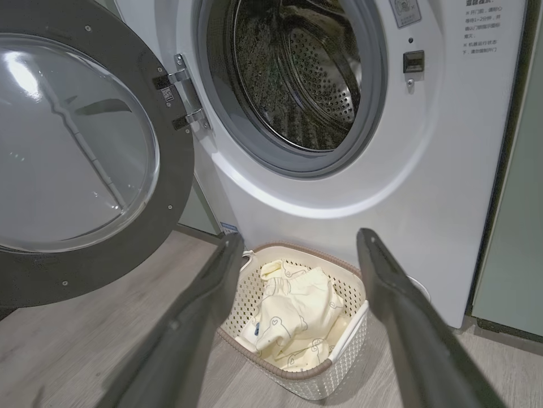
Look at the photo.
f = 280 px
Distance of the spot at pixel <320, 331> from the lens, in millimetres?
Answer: Roughly 444mm
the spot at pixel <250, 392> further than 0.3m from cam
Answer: Yep
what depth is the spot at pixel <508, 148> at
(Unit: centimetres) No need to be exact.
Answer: Roughly 27cm
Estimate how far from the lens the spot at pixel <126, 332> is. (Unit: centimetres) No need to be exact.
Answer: Roughly 74cm
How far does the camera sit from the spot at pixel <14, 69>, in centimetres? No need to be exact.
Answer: Roughly 36cm
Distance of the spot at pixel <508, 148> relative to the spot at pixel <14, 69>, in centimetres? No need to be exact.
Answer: Roughly 59cm
